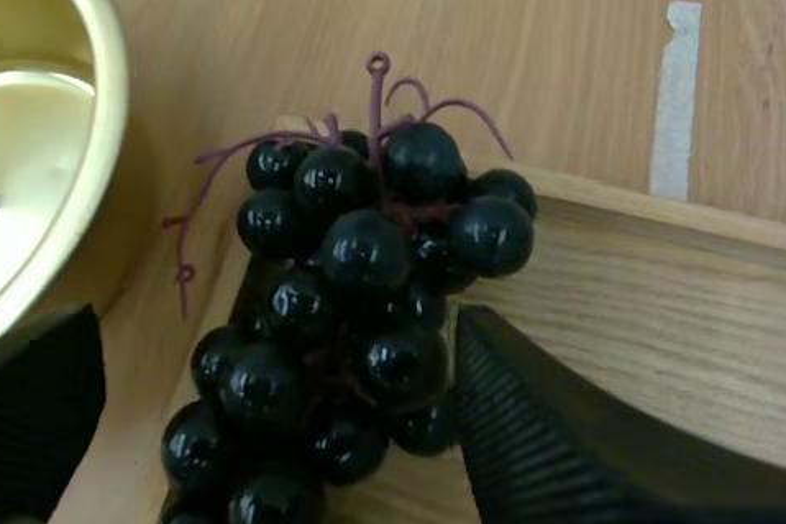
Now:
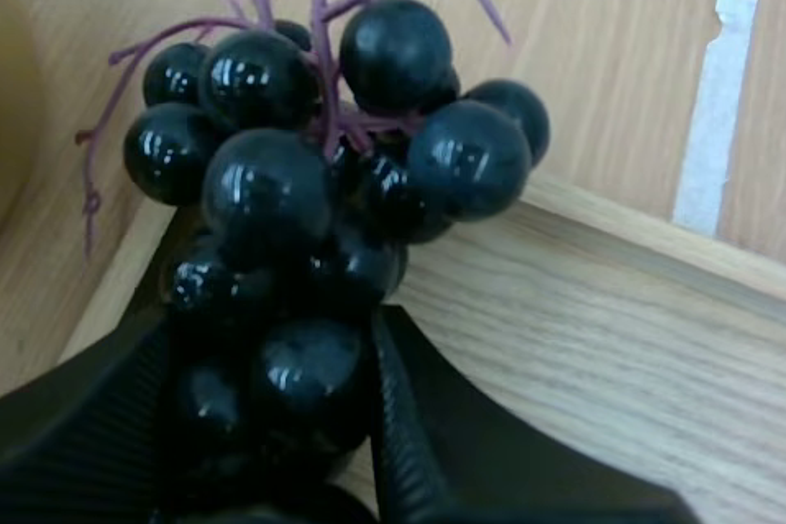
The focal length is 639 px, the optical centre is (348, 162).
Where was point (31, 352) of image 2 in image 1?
[170, 349]
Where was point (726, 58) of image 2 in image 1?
[680, 56]
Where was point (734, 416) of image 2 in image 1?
[709, 335]
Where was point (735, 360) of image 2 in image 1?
[706, 292]
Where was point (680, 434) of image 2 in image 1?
[667, 353]
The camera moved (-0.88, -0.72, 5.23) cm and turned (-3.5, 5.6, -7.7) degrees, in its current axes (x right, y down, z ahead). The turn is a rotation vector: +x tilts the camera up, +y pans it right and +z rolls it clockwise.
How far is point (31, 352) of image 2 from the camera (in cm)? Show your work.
Match in image 1: (170, 349)
Lens distortion: small
Corrected for the turn = (170, 349) rotated by (3.5, -5.6, 7.7) degrees = (82, 283)
Shift in y = 283 - 352 = -69 px
Pixels from centre = 283 - 162 = 121 px
Depth = (focal length × move down - pixels from centre × move ahead) / shift = (639 × (-0.72) - 121 × 5.23) / (-69) = (-460.08 - 632.83) / (-69) = -1092.91 / (-69) = 15.8 cm
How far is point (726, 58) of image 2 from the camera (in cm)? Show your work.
Match in image 1: (680, 56)
Lens distortion: small
Corrected for the turn = (680, 56) rotated by (3.5, -5.6, 7.7) degrees = (620, 61)
Shift in x = 620 - 726 = -106 px
Pixels from centre = 620 - 348 = 272 px
Depth = (focal length × move right - pixels from centre × move ahead) / shift = (639 × (-0.88) - 272 × 5.23) / (-106) = (-562.32 - 1422.56) / (-106) = -1984.88 / (-106) = 18.7 cm
